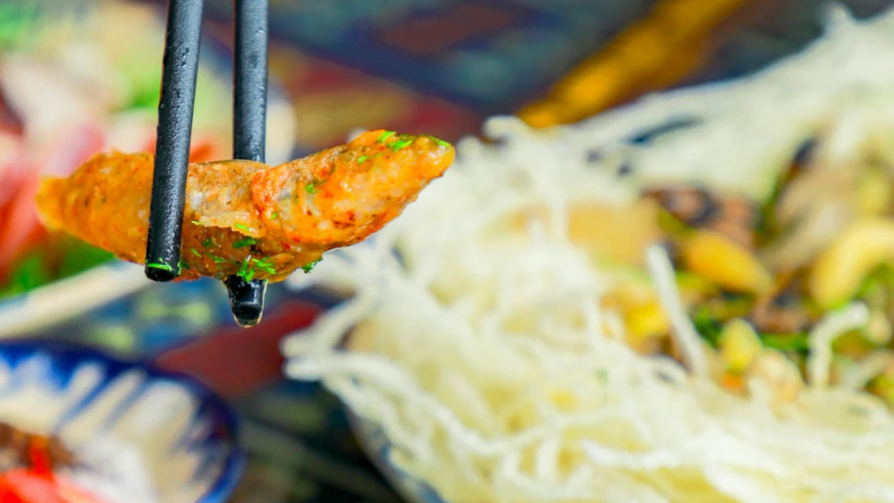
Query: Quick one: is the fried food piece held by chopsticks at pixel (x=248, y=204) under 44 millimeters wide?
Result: yes
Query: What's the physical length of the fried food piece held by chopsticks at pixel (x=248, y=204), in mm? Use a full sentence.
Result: From one end to the other, the fried food piece held by chopsticks at pixel (x=248, y=204) is roughly 71 millimeters.
